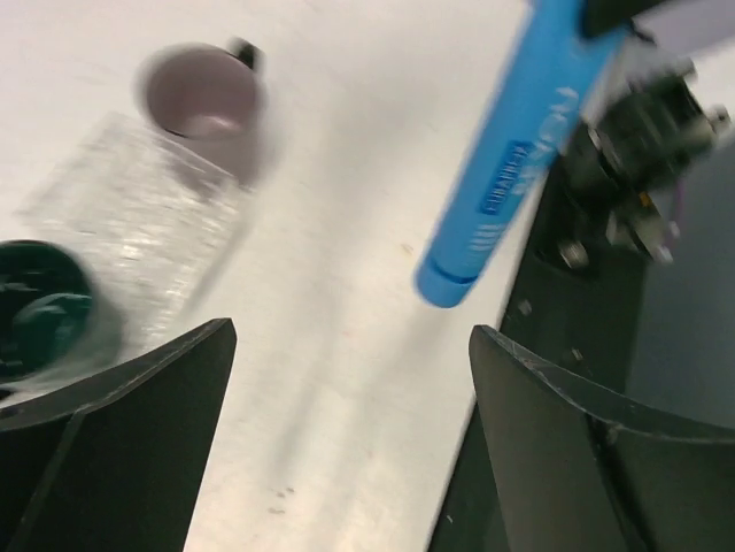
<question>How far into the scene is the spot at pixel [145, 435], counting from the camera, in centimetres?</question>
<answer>9.3 centimetres</answer>
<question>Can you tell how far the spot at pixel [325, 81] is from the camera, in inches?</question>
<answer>18.9 inches</answer>
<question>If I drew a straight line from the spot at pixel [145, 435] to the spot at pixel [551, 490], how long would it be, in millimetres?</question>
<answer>81 millimetres</answer>
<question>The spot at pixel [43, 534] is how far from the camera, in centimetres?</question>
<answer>6.8 centimetres</answer>
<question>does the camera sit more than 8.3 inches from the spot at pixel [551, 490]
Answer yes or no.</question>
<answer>no</answer>
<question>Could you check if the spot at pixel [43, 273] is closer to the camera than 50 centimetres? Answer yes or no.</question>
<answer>yes</answer>
